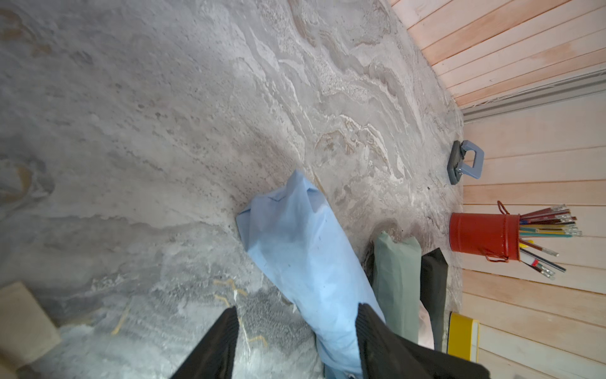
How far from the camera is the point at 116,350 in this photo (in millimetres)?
108

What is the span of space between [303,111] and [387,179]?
169 millimetres

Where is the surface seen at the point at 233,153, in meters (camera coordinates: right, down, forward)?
(-0.045, -0.027, 0.151)

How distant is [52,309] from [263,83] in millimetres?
170

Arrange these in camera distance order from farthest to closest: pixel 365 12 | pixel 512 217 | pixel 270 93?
pixel 512 217
pixel 365 12
pixel 270 93

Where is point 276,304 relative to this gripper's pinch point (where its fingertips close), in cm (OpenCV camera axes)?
(-1.7, 3.3, 7.7)

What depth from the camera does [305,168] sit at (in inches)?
7.73

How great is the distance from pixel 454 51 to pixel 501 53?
4.02 inches

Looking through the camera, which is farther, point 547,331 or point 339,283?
point 547,331

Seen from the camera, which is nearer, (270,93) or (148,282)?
(148,282)

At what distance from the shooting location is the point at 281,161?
7.01 inches

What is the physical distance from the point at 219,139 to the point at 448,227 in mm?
544

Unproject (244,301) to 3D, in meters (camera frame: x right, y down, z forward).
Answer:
(-0.038, 0.073, 0.154)

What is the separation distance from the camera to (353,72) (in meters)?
0.250

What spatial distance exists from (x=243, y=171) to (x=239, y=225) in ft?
0.120

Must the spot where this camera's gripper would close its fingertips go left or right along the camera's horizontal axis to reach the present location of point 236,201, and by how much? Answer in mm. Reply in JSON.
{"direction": "left", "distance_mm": 44}

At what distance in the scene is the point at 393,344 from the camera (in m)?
0.069

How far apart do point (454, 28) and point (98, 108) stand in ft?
1.806

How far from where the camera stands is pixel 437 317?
0.322m

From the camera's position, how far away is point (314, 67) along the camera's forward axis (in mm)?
206

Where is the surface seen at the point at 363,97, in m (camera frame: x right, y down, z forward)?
(0.082, -0.112, 0.264)

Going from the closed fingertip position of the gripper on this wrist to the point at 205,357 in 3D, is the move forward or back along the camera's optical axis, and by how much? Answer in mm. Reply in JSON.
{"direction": "back", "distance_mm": 29}

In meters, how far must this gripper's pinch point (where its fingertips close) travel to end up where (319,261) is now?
0.042

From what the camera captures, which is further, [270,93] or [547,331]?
[547,331]

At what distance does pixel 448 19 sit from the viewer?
1.246 feet

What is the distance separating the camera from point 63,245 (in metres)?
0.097

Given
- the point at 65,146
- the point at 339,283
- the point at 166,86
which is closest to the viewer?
the point at 65,146
